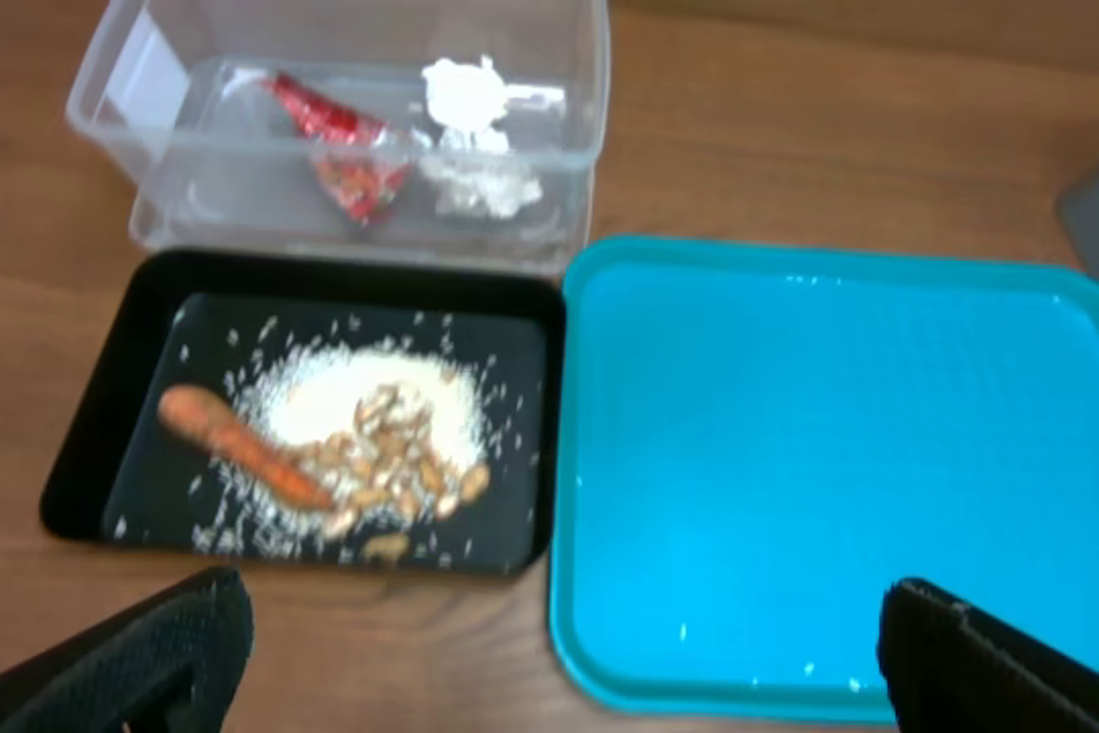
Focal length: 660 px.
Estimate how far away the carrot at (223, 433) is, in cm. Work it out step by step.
Real size ≈ 12.0 cm
Edge pixels: (163, 393), (333, 506)
Size in the image = √((333 - 163)² + (506 - 393)²) = 204 px
Depth = focal length · real size / size in the image = 660 · 12.0 / 204 = 38.8 cm
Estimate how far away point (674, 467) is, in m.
0.41
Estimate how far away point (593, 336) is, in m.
0.45
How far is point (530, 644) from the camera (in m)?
0.36
